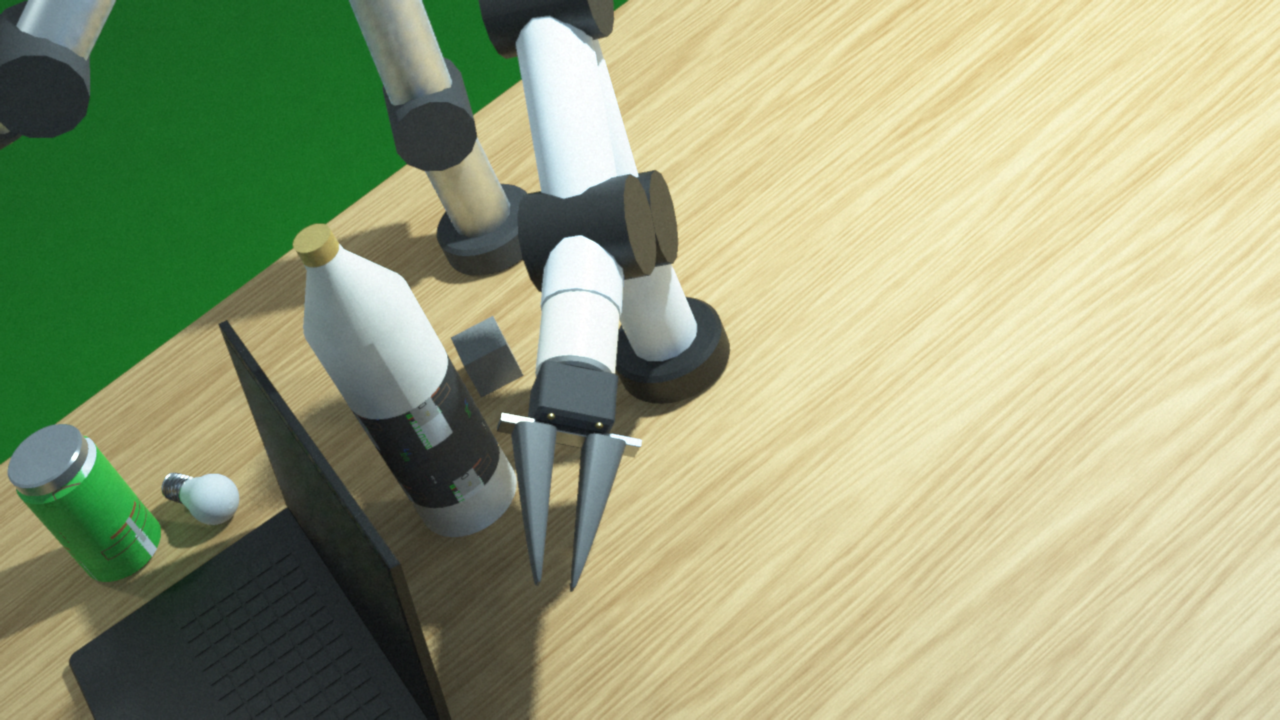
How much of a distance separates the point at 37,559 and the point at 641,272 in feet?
2.277

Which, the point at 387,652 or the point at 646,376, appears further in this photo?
the point at 646,376

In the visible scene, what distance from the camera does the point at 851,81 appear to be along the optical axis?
1761mm

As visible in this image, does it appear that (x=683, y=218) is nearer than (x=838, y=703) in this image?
No

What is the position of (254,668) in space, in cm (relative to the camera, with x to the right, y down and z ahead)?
(-31.4, 25.1, 147.2)

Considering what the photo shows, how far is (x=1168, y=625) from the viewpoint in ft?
4.108

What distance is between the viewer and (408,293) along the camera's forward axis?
1.380 metres

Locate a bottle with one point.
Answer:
(402, 387)

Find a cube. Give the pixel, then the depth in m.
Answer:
(486, 356), 1.596 m

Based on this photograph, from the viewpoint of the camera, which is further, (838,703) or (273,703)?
(273,703)

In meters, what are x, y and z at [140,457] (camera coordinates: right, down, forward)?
(-0.473, 0.092, 1.714)

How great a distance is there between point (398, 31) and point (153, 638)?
558 mm

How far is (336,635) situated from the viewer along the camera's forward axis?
4.814 feet

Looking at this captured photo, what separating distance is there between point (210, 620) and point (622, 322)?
42.8 centimetres

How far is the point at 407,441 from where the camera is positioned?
1429 millimetres

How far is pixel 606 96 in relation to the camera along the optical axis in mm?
1395

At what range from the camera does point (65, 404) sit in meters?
3.121

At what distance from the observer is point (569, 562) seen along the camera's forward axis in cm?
146.0

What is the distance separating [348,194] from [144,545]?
5.725ft
